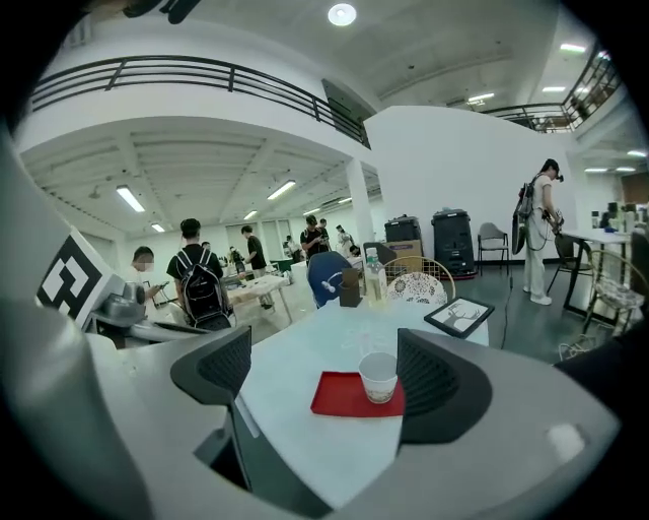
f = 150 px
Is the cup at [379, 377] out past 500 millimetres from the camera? Nope
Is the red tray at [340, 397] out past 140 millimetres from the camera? Yep
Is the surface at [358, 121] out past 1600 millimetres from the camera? Yep
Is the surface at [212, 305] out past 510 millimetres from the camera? Yep
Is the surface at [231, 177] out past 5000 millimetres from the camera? Nope
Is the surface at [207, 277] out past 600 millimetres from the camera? Yep
